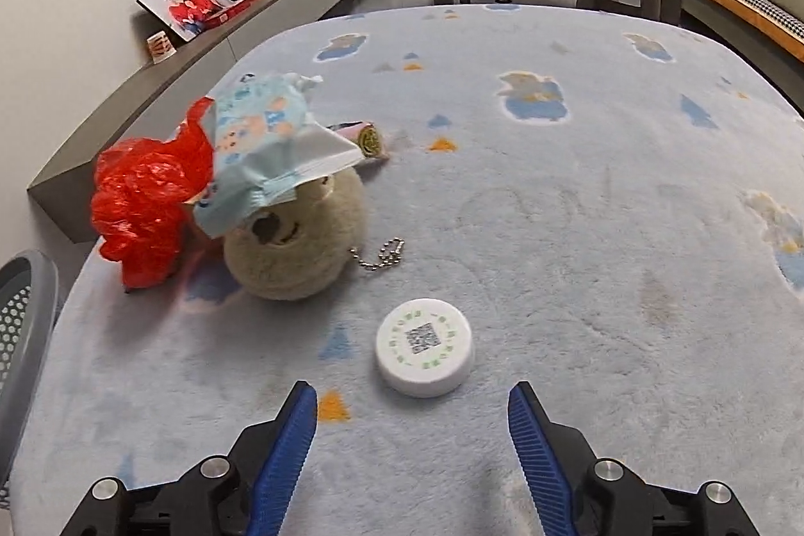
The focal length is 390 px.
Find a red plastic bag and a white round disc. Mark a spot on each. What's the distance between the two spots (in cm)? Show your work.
Red plastic bag: pixel (145, 180), depth: about 16.2 cm
White round disc: pixel (426, 342), depth: about 15.1 cm
Difference in the image plane: about 16.3 cm
Depth difference = 16.2 - 15.1 = 1.1 cm
Distance = sqrt(difference in the image plane^2 + depth difference^2) = sqrt(16.3^2 + 1.1^2) = 16.3 cm
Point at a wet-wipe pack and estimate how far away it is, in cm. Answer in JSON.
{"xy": [269, 143], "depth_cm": 13.6}
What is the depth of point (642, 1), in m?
0.892
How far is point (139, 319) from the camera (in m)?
0.193
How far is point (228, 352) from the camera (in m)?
0.174
